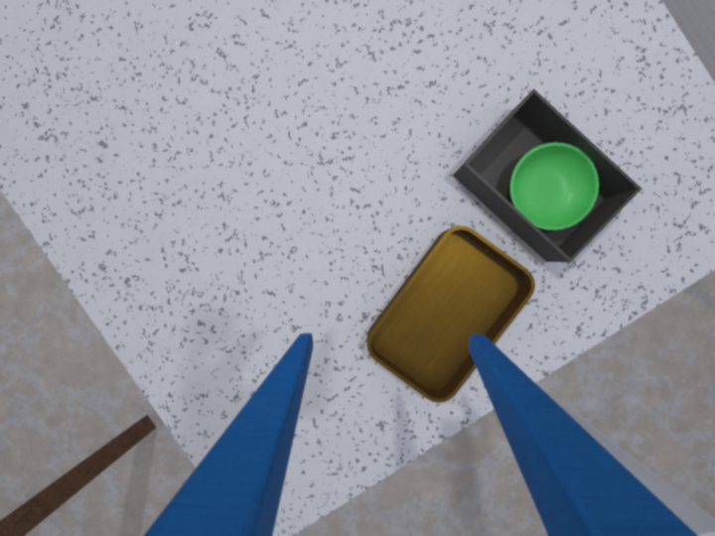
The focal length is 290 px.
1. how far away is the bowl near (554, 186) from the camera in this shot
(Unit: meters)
0.312 m.
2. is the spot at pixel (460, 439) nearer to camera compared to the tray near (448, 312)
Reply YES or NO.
NO.
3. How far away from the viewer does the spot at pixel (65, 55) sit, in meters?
0.330 m.
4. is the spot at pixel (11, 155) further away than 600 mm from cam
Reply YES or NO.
NO.
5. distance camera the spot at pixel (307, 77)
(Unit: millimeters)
322 mm.
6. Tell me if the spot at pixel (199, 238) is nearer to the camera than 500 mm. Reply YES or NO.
YES.
